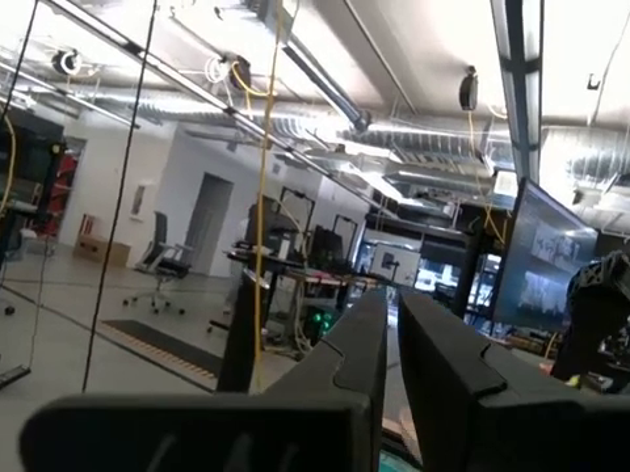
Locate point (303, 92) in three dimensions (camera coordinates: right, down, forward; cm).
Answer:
(-11.1, -157.1, 469.2)

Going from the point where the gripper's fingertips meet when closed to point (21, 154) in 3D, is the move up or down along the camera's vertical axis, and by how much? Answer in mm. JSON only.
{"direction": "up", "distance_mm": 482}

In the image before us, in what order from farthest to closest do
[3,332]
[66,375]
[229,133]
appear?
[229,133] → [3,332] → [66,375]

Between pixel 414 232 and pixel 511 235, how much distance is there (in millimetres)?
3969

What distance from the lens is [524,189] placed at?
1.16m

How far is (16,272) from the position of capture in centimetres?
496.3

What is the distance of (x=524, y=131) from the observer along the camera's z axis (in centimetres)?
279.1

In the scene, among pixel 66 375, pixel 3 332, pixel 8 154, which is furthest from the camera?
pixel 3 332

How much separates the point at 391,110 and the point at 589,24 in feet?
6.93

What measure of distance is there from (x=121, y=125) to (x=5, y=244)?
3.99 meters

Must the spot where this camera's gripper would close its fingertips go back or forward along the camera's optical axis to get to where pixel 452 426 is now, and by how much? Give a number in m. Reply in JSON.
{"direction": "back", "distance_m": 0.041}

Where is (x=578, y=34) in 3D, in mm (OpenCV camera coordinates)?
(1702, -1306, 2599)

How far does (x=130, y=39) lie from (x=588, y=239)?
436.2 cm

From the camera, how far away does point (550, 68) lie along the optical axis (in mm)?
2991

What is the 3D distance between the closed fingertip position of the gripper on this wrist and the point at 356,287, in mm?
5299

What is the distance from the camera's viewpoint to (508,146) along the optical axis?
12.875 feet

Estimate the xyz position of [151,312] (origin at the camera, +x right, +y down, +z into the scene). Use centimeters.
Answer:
(-179.5, 85.2, 486.7)

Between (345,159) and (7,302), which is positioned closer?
(7,302)

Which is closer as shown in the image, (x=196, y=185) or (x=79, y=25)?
(x=79, y=25)

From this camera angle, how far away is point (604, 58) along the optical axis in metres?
2.71

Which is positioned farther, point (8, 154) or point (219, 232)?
point (219, 232)

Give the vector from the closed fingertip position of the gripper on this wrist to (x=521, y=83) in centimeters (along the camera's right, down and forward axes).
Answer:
(113.3, -87.3, 216.5)

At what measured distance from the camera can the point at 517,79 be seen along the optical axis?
224.4cm

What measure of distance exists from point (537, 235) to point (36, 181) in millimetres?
2718

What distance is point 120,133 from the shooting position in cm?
621.2

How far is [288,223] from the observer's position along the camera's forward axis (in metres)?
4.42

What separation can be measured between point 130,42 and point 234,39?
43.18 inches
